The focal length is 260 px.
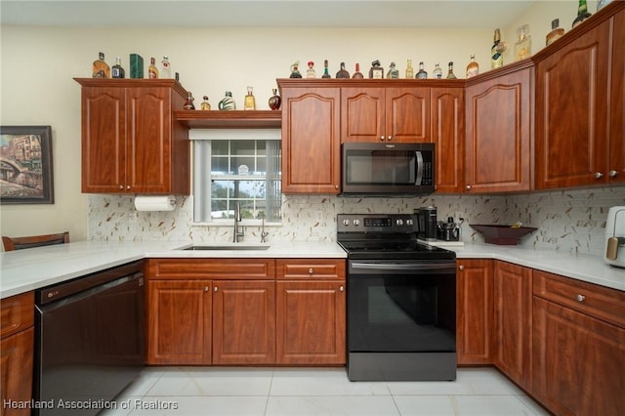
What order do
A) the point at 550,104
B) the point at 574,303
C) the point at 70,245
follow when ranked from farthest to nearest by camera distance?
the point at 70,245 > the point at 550,104 > the point at 574,303

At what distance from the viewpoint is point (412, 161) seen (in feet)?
6.77

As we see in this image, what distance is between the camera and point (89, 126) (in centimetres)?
211

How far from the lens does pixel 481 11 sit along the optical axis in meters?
2.32

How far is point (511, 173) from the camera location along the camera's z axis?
76.7 inches

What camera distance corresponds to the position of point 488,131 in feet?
6.70

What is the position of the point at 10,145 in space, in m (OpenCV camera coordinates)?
(-2.80, -0.58, 2.39)

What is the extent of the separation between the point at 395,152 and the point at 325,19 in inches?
57.8

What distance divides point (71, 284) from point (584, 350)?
249 centimetres

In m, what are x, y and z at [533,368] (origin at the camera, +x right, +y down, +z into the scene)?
(1.29, 0.94, 1.51)

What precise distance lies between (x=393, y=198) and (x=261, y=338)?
1.65 meters

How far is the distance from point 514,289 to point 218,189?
2533mm

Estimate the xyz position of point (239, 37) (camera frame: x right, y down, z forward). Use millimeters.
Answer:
(-708, -1659, 2510)

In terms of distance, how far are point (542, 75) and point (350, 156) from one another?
1.41m

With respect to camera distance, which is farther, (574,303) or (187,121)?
(187,121)

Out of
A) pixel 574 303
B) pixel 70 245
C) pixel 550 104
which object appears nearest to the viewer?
pixel 574 303

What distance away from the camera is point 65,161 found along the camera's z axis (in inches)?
96.7

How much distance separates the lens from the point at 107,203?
8.10ft

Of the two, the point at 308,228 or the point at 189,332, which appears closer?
the point at 189,332

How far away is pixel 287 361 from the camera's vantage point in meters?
1.81

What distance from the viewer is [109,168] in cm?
214

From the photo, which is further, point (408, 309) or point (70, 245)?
point (70, 245)

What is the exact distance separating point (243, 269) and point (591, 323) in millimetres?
1893
